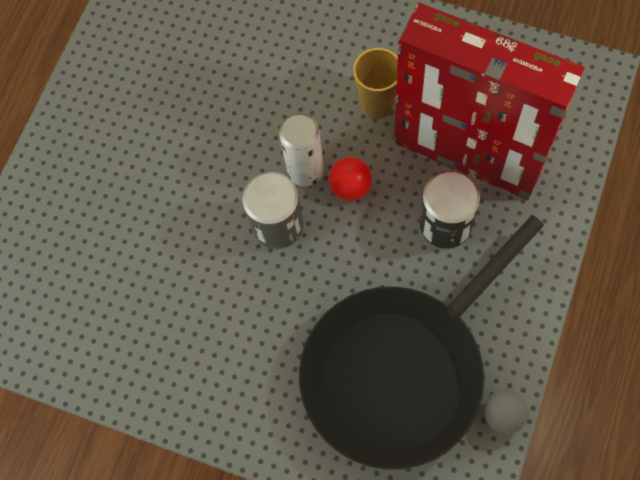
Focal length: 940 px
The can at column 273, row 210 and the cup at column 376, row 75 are 0.28m apart.
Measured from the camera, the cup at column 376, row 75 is 1.37m away.
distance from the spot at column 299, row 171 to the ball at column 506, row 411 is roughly 0.43m
